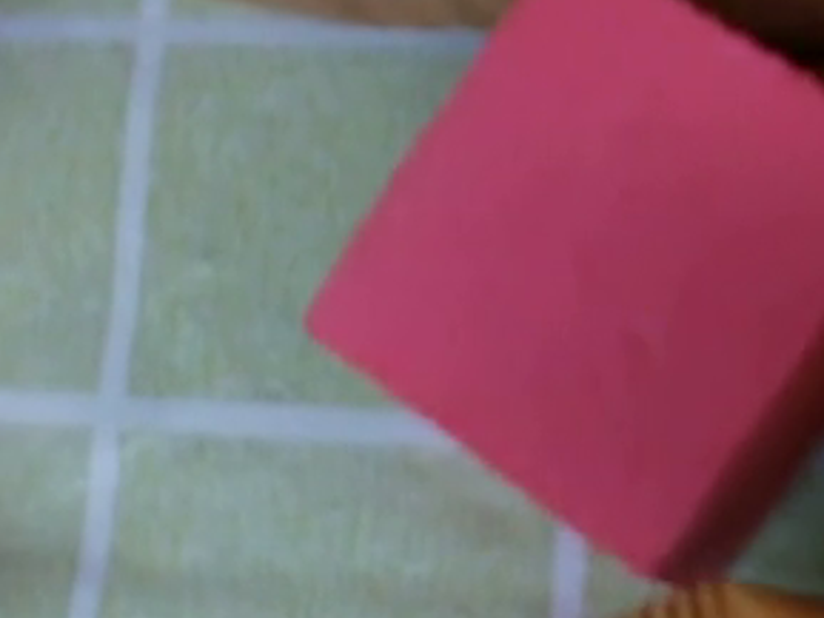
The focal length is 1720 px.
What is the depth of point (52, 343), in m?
0.188
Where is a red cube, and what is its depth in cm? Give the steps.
Location: (637, 263)
Opposite edges: (496, 471), (775, 54)
Apparent size = sqrt((775 - 496)^2 + (471 - 54)^2) = 502 px
Physical size: about 4.1 cm
Distance = focal length * physical size / apparent size = 1720 * 4.1 / 502 = 14.0 cm
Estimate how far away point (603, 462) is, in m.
0.140
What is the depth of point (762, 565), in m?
0.172
